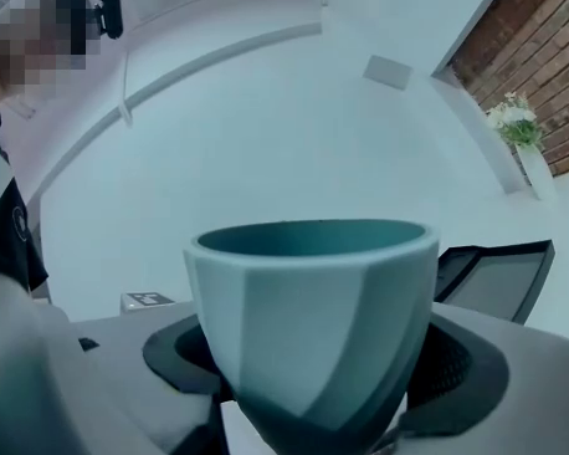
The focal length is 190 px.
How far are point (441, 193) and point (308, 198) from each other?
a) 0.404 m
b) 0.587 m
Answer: b
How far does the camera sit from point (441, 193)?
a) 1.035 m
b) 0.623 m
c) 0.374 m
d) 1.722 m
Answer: b
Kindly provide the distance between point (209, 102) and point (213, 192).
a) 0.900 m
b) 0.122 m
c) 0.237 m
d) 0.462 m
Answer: d
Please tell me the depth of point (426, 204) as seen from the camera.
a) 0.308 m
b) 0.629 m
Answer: b
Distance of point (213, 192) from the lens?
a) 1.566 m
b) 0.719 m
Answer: b
